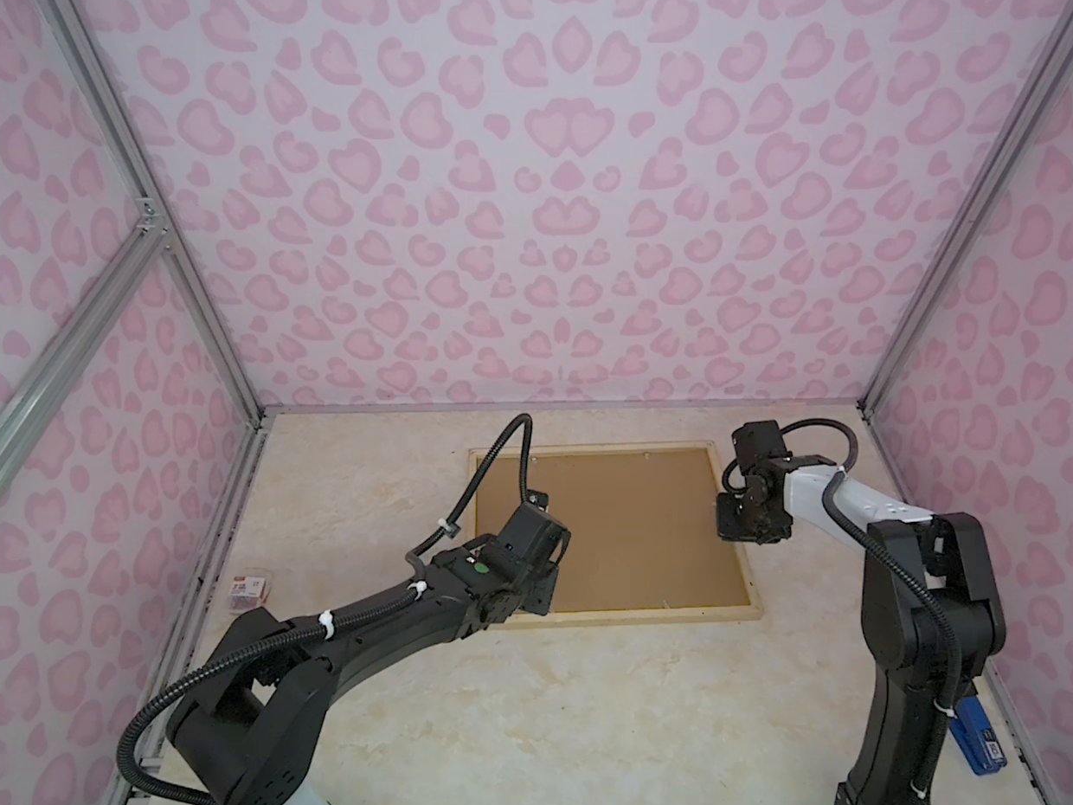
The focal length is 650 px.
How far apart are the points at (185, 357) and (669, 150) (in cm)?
81.8
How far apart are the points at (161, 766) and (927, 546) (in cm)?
92.4
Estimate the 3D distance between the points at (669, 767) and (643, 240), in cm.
76.0
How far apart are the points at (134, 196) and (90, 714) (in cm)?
69.7
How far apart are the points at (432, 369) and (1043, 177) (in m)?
0.95
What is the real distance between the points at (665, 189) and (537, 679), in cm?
72.7
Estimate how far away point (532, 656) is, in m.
0.92
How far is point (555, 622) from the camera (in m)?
0.94
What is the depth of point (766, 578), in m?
0.99
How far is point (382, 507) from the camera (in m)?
1.08
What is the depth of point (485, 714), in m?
0.87
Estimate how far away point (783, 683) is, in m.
0.90
